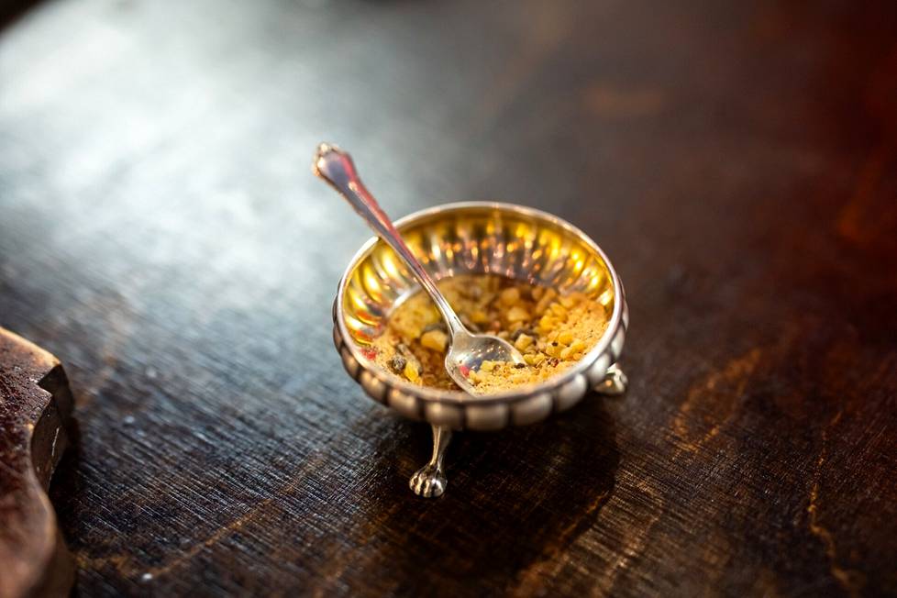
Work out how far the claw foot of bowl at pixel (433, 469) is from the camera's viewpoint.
about 27.3 centimetres
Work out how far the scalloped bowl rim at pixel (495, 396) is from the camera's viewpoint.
about 25.1 centimetres
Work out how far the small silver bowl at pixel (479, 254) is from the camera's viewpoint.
about 29.9 centimetres
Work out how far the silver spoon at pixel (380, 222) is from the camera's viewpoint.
about 28.4 centimetres
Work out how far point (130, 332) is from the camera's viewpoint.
about 31.4 centimetres
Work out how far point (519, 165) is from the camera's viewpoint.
about 36.1 centimetres
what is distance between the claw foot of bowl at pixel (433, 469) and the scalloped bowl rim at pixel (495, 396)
about 3.0 centimetres
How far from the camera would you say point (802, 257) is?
about 32.6 centimetres
